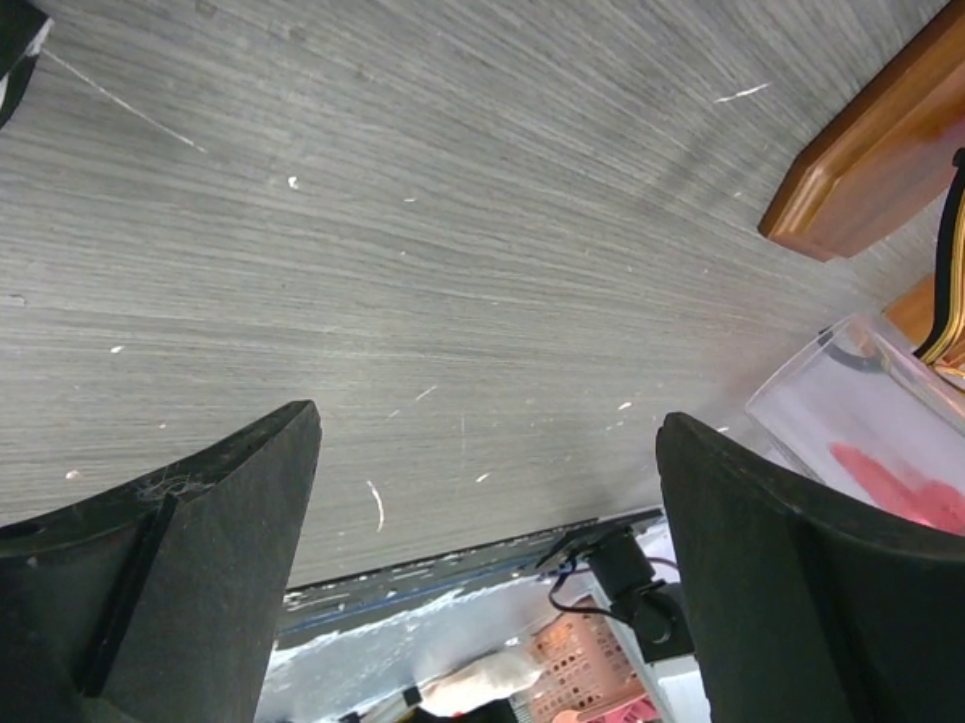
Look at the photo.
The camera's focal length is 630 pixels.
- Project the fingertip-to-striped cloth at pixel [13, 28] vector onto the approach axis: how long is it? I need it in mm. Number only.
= 25
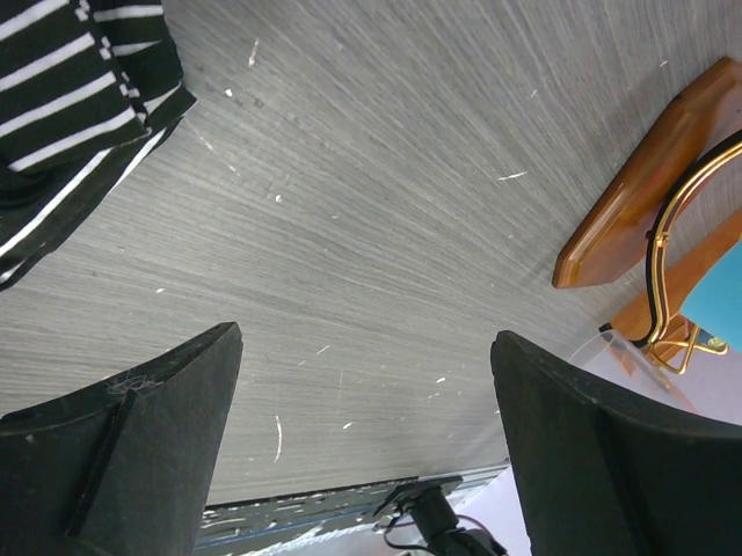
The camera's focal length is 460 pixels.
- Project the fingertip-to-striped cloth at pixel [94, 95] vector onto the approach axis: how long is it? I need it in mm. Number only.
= 35
